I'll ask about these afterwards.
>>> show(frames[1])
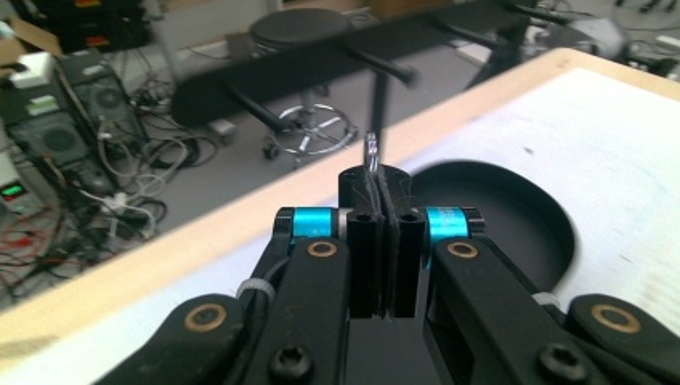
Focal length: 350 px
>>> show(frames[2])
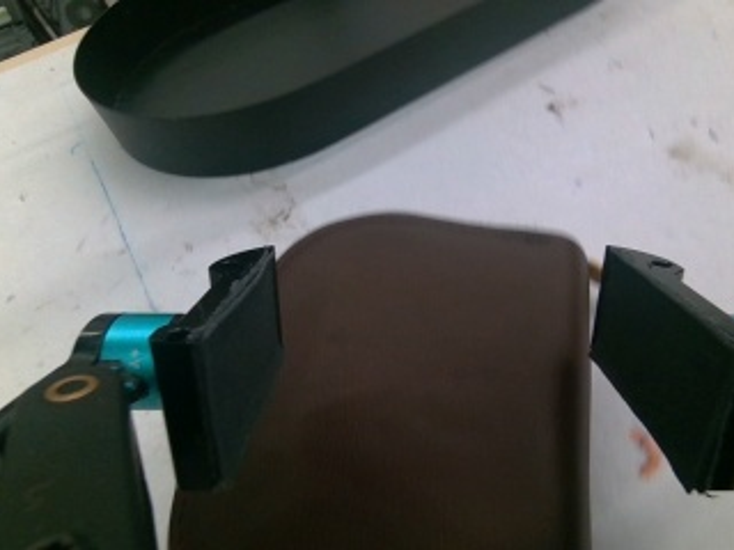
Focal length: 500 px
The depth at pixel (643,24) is 22.4 cm.
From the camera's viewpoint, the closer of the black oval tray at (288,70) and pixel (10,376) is pixel (10,376).
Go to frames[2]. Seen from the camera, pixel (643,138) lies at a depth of 18.0 cm.
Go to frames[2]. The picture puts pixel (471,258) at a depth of 15.1 cm.
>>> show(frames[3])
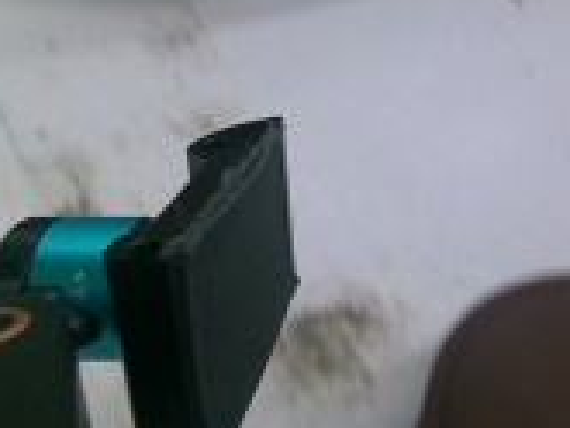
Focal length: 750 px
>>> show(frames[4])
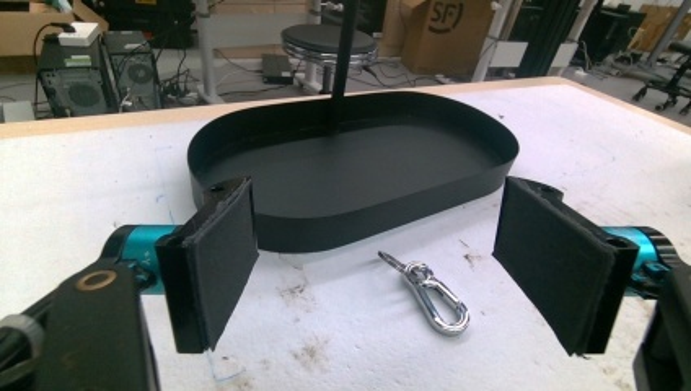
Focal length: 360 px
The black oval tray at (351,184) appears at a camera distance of 29.1 cm.
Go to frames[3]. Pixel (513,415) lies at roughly 14.8 cm from the camera.
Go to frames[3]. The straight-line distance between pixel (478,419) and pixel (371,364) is 2.9 cm.
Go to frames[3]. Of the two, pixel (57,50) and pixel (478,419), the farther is pixel (57,50).
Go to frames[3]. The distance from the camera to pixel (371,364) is 16.8 cm.
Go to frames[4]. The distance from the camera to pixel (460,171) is 33.1 cm.
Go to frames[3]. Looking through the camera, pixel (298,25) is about 24.3 cm away.
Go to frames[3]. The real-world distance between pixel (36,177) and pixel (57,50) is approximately 4.9 cm.
